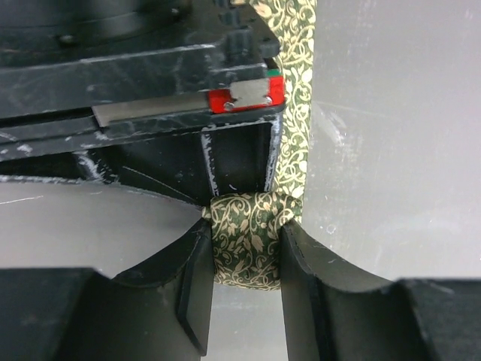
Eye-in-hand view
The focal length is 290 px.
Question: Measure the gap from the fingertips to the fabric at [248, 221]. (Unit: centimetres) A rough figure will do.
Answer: 3 cm

